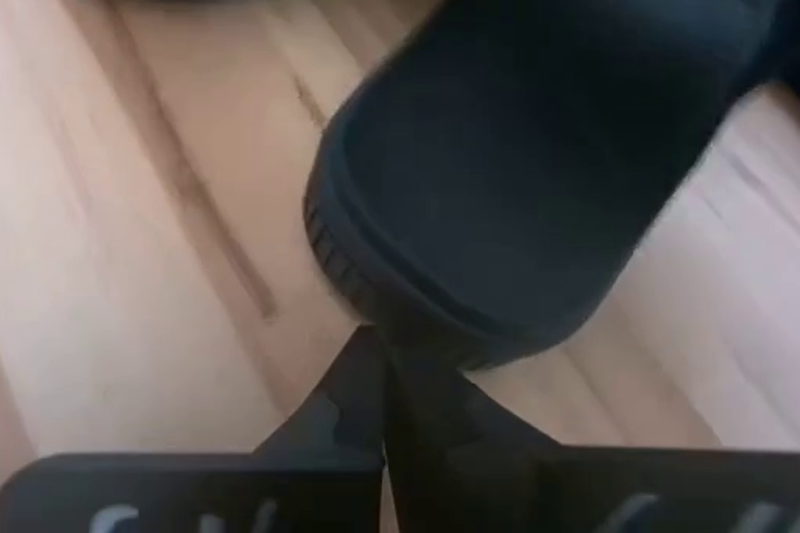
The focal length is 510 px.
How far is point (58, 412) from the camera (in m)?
0.091
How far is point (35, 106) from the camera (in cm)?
11.4
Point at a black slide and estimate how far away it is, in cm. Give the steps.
Pixel: (513, 145)
Edges: (414, 37), (660, 207)
Size in pixels = √((660 − 414)² + (207 − 37)²) = 299 px
Real size ≈ 8.2 cm
Depth = focal length × real size ÷ size in pixels = 510 × 8.2 ÷ 299 = 14.0 cm
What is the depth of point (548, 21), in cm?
15.2
